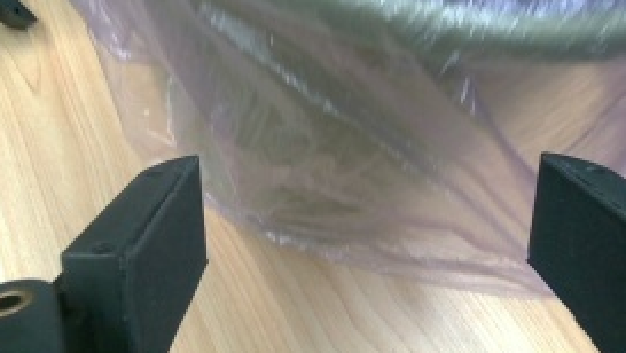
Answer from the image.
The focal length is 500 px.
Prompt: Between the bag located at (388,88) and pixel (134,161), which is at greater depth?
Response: pixel (134,161)

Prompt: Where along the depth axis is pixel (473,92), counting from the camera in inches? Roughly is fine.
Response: 4 inches

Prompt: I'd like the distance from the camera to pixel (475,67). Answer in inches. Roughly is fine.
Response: 4 inches

